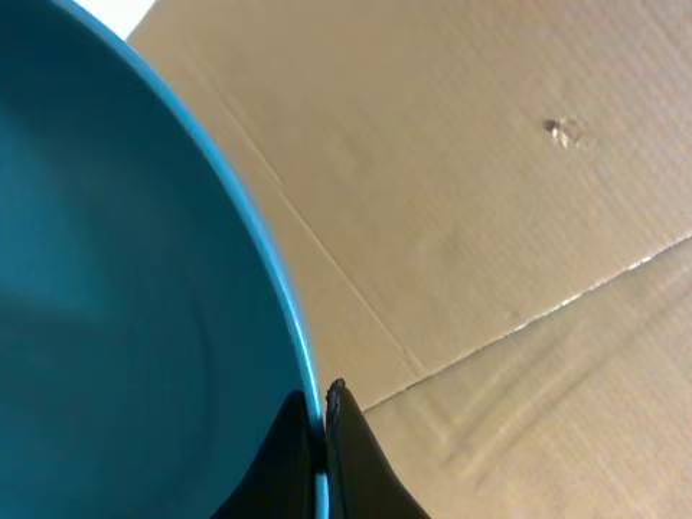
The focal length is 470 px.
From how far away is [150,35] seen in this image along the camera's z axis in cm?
40.5

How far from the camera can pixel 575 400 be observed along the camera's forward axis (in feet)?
1.279

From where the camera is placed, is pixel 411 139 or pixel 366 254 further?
pixel 366 254

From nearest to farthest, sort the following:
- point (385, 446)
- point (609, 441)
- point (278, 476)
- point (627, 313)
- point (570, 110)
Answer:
point (278, 476)
point (570, 110)
point (627, 313)
point (609, 441)
point (385, 446)

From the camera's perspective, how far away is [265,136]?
1.309 feet

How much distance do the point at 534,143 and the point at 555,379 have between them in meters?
0.188

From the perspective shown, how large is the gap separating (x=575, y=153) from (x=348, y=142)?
166mm

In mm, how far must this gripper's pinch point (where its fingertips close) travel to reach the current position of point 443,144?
305

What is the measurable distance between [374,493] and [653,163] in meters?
0.350

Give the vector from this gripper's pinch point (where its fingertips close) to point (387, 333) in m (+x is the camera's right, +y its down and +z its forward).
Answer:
(0.044, 0.031, 0.324)

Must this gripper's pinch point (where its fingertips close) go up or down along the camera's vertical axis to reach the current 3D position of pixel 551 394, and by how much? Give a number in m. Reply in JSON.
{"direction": "down", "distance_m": 0.075}

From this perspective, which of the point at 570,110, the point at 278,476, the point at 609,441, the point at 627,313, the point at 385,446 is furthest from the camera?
the point at 385,446

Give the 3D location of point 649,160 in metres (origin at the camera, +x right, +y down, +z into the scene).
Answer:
(0.203, -0.067, 0.331)

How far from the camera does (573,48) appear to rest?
0.323 m

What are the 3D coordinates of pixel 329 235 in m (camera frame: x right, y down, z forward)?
(-0.015, -0.021, 0.408)

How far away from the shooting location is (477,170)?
1.184 feet

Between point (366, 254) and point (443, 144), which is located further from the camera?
point (366, 254)

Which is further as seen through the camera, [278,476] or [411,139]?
[411,139]

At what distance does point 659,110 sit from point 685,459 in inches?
10.33

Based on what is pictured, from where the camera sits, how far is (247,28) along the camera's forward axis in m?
0.378

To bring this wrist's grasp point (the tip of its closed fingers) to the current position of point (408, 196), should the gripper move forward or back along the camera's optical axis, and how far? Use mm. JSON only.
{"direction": "forward", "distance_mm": 286}

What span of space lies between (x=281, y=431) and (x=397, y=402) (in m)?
0.376

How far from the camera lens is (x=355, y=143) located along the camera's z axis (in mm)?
380

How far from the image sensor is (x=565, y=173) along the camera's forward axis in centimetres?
34.6

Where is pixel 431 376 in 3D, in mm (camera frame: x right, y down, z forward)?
(74, 103, 418)

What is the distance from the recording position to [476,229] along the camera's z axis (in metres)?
0.373

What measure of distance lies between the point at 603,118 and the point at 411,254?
0.164m
